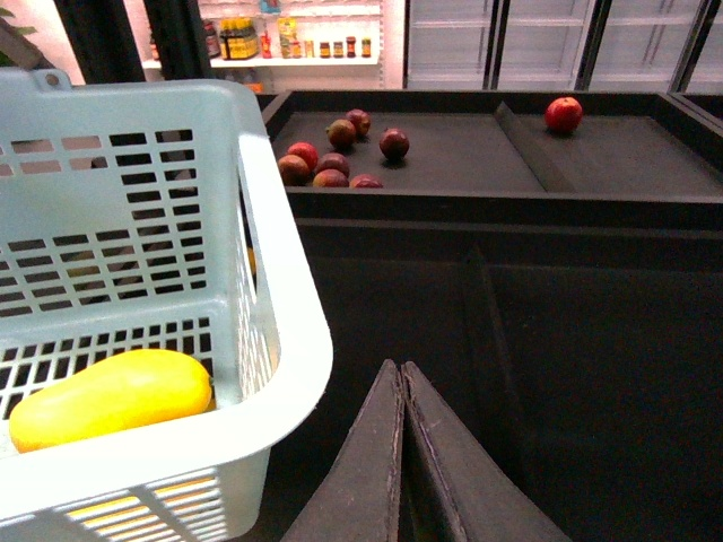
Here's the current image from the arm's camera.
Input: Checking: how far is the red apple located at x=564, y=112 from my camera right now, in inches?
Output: 49.4 in, roughly.
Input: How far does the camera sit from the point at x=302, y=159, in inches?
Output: The depth is 40.9 in.
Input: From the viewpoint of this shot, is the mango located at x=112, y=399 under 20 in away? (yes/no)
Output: Yes
